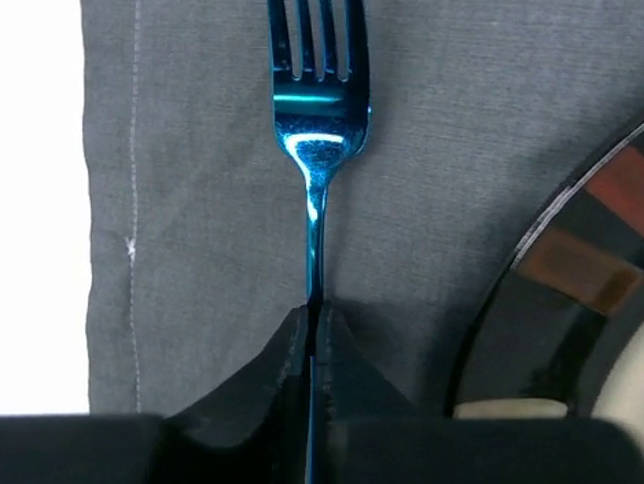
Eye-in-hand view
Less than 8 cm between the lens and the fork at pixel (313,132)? No
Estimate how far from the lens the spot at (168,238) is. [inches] 6.9 in
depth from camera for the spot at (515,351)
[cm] 12.8 cm
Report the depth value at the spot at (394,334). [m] 0.154 m
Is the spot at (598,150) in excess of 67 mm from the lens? Yes
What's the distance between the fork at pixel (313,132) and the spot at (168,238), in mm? 69 mm
